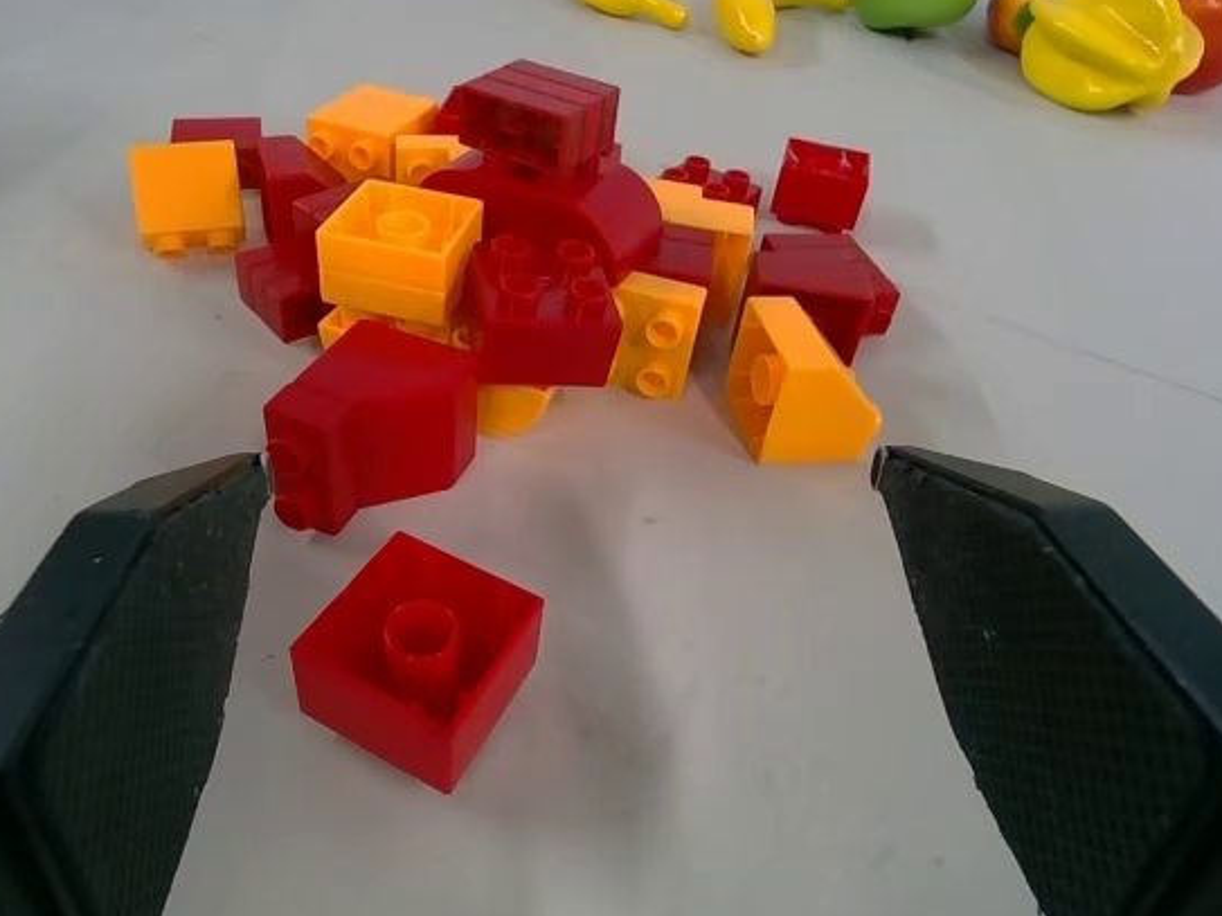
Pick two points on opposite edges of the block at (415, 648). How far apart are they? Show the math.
True size ≈ 3.5 cm
Endpoints: (358, 744), (468, 563)
Size in pixels = √((468 - 358)² + (744 - 563)²) = 212 px
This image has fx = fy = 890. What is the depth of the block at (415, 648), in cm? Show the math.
Depth = focal length × true size / size in pixels = 890 × 3.5 / 212 = 14.7 cm
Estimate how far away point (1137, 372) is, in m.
0.267
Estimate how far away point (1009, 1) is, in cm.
52.2
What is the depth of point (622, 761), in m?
0.157
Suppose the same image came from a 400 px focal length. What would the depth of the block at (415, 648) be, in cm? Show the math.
Depth = focal length × true size / size in pixels = 400 × 3.5 / 212 = 6.6 cm
